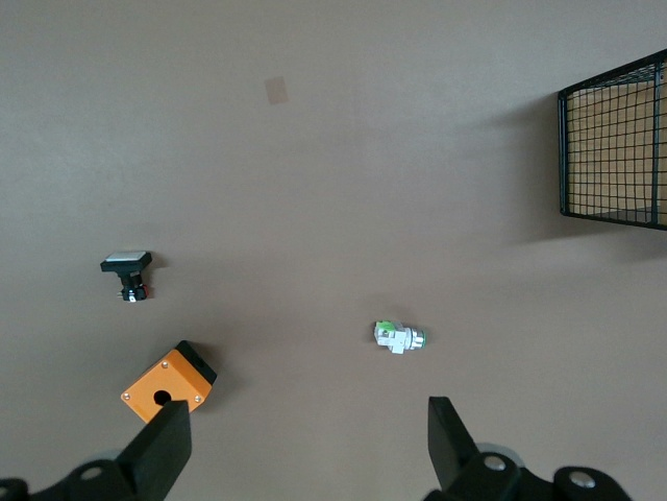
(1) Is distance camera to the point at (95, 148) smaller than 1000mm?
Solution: Yes
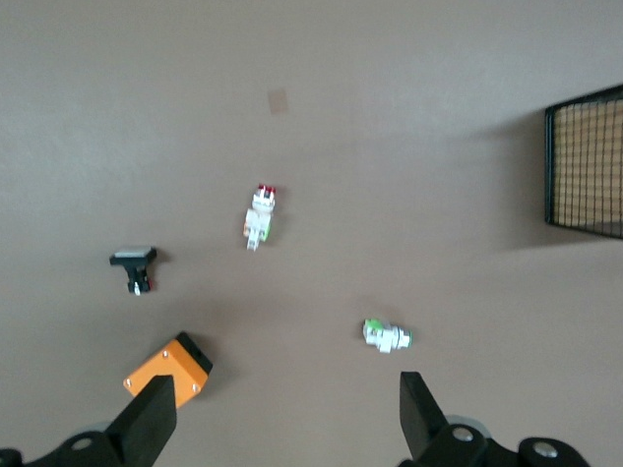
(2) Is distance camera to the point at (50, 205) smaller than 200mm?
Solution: No
